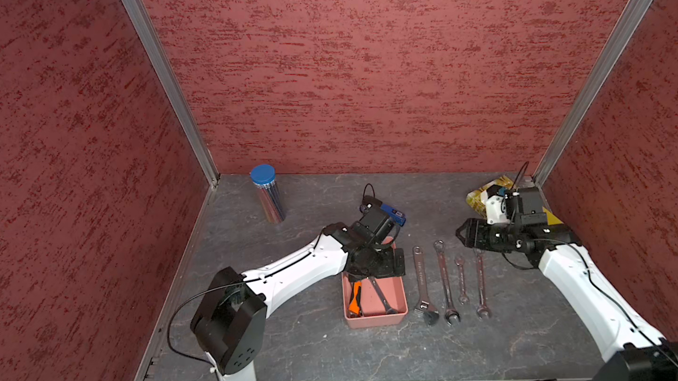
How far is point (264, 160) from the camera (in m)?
1.226
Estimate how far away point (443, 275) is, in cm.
98.7
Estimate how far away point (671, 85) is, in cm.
74.5
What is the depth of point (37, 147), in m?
0.590
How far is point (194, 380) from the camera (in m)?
0.809
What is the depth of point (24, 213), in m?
0.569
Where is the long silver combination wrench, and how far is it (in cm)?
(431, 315), 91.3 cm
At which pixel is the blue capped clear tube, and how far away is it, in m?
(263, 176), 0.954 m
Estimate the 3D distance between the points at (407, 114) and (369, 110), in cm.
12.1
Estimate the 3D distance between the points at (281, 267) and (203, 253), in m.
0.636
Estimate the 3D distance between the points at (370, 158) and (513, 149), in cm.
49.7
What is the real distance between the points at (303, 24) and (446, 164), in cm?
65.9
